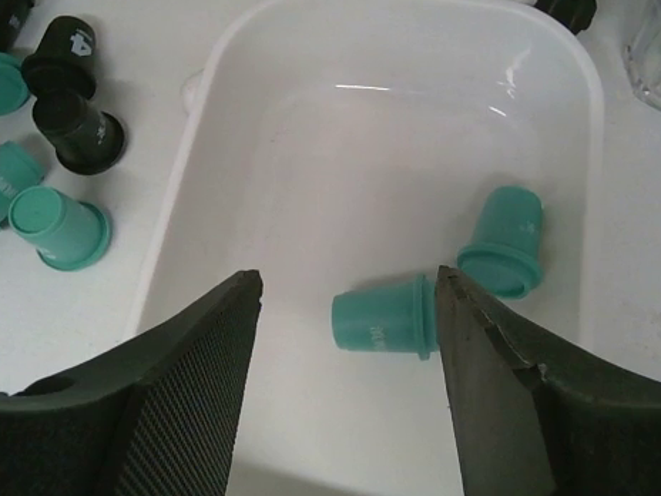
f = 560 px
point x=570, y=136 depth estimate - 234 millimeters.
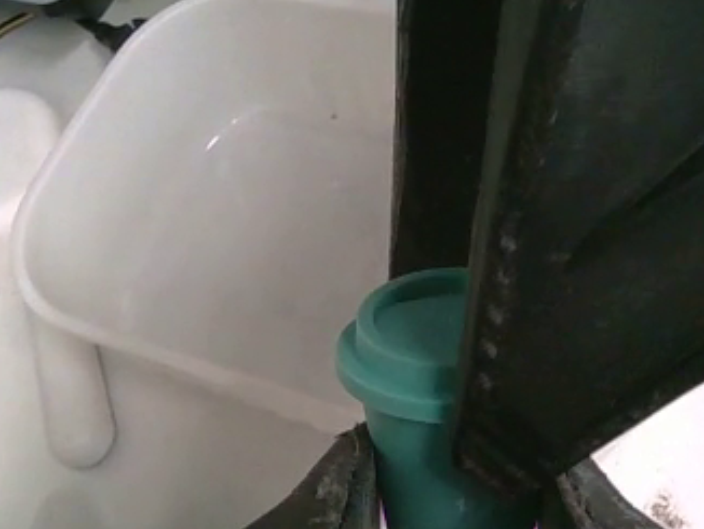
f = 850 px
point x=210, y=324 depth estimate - 359 millimeters.
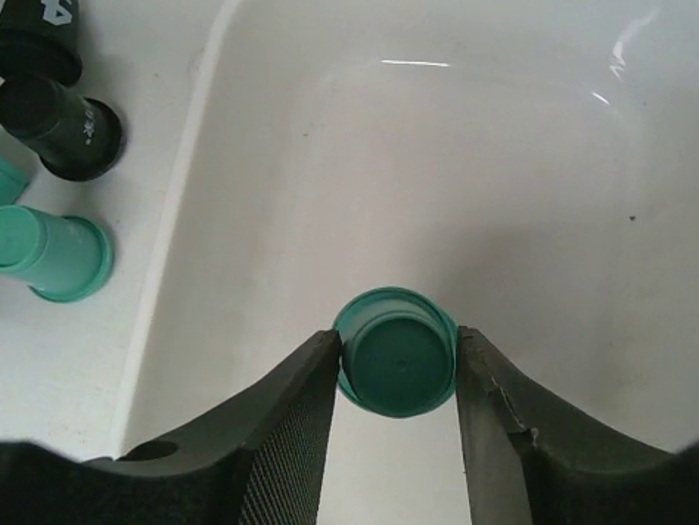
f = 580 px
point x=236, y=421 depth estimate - 90 millimeters.
